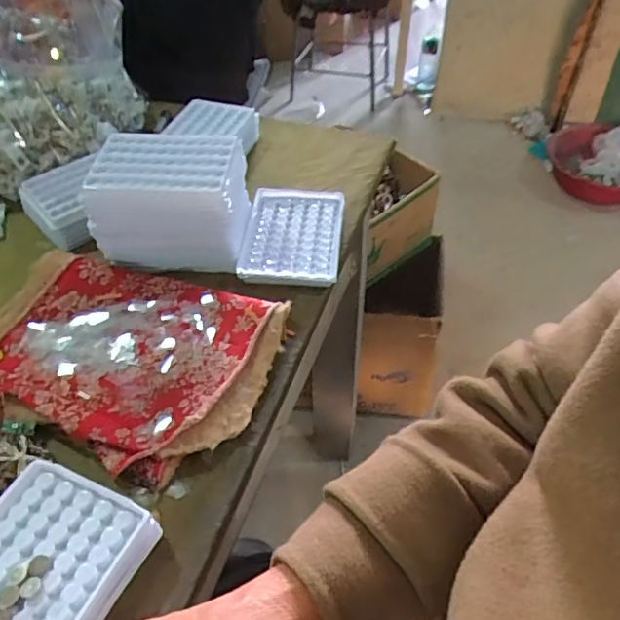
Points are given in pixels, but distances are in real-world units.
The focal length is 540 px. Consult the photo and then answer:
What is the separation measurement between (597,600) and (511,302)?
136.0 cm

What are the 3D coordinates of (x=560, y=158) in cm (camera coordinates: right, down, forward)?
(77.1, -46.8, 168.0)

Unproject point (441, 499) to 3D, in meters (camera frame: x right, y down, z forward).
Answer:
(0.069, 0.099, 0.285)

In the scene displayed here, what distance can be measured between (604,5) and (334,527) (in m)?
1.651

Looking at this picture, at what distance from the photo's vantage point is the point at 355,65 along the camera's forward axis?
2.244m

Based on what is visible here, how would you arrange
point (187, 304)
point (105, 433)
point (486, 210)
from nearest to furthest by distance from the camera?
point (105, 433) → point (187, 304) → point (486, 210)

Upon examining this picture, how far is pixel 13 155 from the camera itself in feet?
1.891

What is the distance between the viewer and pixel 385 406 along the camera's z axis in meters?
1.171

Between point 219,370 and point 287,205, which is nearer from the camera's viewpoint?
point 219,370

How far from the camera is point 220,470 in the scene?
0.388 metres

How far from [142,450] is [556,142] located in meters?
1.662

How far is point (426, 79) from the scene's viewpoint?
6.954ft

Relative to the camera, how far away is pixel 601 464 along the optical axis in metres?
0.214

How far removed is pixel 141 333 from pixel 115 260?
3.99 inches

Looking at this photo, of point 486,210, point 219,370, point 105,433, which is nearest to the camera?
point 105,433

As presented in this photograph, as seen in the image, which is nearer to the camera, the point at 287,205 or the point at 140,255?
the point at 140,255

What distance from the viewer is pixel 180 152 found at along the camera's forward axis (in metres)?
0.483

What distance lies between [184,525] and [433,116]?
1842mm

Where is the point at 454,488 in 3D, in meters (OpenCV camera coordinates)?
(0.076, 0.094, 0.287)

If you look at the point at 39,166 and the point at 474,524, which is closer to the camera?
the point at 474,524

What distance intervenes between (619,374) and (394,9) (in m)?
1.891

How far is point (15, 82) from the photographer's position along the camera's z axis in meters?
0.570

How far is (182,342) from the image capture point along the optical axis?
44.7 centimetres
